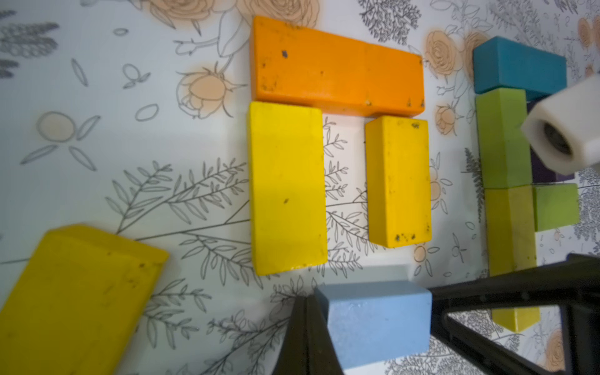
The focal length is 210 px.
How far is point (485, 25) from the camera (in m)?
0.152
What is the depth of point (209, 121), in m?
0.085
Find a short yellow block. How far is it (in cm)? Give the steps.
Pixel: (399, 181)
Endpoints: (367, 183), (430, 180)
Apparent size = sqrt((430 - 367)^2 + (183 - 180)^2) = 63 px
True size: about 3.2 cm
Distance = focal length * true size / apparent size = 210 * 3.2 / 63 = 10.7 cm
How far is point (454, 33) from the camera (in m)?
0.140
